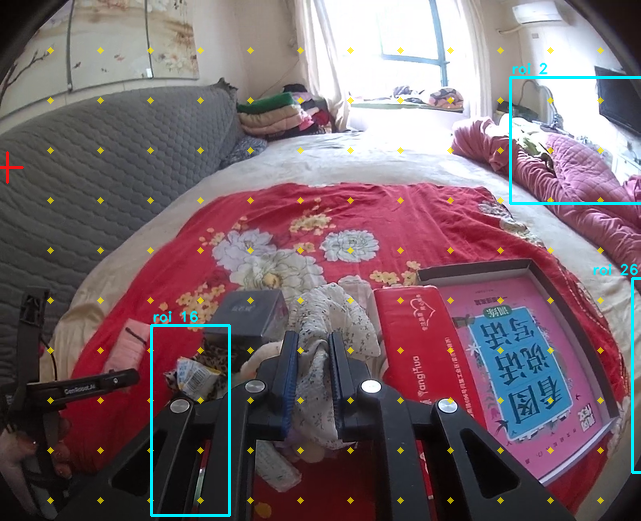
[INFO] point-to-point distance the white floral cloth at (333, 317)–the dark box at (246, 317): 0.140 m.
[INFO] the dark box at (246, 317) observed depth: 0.252 m.
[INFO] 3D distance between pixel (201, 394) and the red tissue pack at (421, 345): 0.212 m.
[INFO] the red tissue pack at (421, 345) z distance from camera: 0.170 m.
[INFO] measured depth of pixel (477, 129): 0.768 m.
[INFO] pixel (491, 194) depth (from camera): 0.536 m.
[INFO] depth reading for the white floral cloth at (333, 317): 0.141 m.
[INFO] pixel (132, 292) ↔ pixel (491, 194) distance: 0.902 m.
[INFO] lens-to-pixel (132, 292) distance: 0.392 m.
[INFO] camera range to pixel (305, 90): 2.090 m.
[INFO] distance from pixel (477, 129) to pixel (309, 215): 0.903 m.
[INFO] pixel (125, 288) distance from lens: 0.416 m.
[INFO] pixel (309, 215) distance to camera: 0.547 m.
